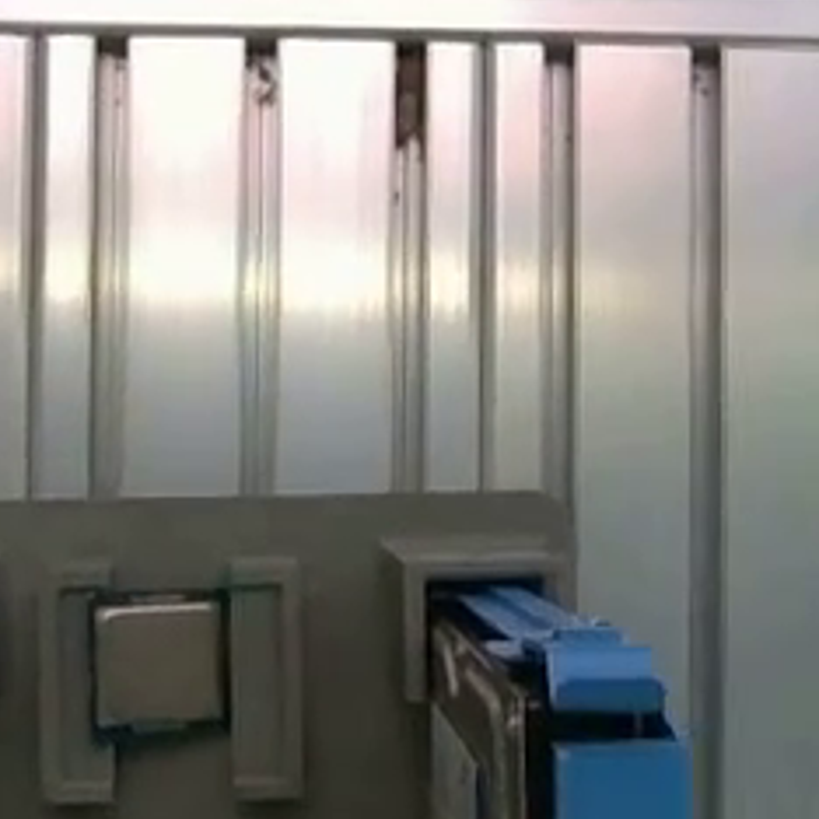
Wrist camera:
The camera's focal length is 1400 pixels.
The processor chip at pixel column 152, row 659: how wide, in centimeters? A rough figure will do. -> About 3 centimeters, judging by the image.
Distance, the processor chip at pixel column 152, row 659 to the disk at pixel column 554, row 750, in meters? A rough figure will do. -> 0.16 meters or so.
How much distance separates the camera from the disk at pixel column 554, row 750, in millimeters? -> Looks like 208 millimeters.
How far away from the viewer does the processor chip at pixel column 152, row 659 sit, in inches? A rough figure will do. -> Somewhere near 14 inches.
